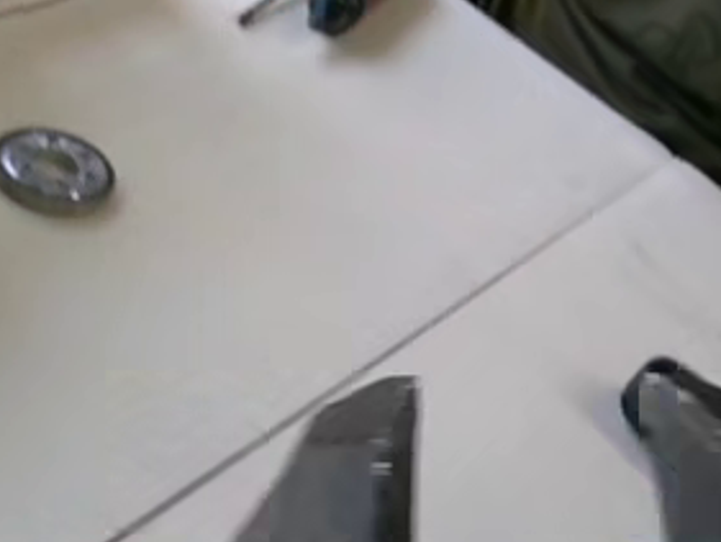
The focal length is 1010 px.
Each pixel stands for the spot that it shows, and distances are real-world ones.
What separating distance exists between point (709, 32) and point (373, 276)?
51.8 cm

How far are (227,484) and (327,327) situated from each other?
0.096 meters

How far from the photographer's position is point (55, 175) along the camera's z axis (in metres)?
0.399

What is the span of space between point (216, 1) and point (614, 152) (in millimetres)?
270

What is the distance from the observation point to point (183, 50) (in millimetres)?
516

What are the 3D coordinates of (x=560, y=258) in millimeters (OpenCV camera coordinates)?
(103, -6, 514)

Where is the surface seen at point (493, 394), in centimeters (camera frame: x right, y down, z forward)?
(5.6, 5.1, 41.5)

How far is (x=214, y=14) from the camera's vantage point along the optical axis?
0.556m

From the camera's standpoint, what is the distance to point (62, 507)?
0.299m

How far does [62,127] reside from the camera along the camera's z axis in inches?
16.88

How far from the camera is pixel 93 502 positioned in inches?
11.97

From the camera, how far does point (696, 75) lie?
843 millimetres

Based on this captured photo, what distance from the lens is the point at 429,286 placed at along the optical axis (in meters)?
0.455

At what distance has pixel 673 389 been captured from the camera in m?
0.094

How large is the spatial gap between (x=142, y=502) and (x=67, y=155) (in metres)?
0.162

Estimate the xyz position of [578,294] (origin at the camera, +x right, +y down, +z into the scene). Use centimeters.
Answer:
(10.9, 1.2, 49.6)
